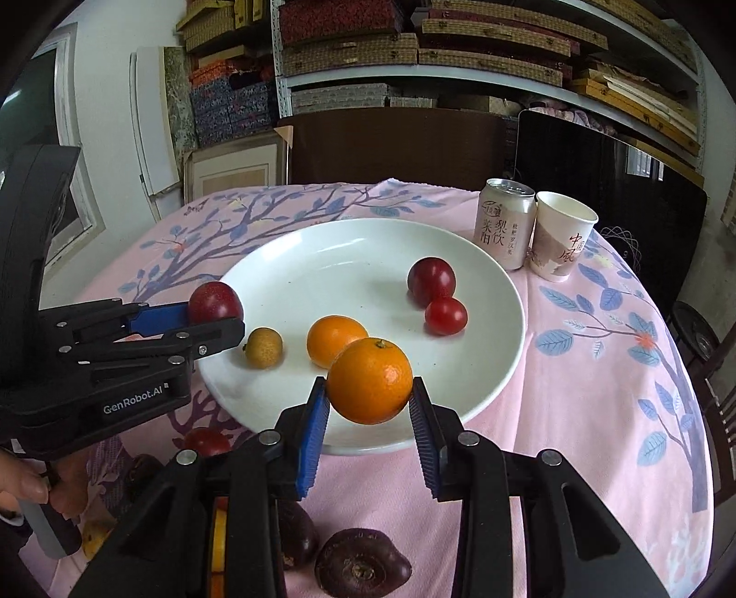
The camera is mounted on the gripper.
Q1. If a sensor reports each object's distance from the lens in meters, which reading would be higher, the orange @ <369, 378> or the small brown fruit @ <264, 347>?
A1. The small brown fruit.

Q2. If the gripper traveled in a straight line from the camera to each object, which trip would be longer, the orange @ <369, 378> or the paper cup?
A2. The paper cup.

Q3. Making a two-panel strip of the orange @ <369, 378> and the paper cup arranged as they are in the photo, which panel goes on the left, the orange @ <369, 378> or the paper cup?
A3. The orange.

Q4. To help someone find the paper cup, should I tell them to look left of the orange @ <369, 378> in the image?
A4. No.

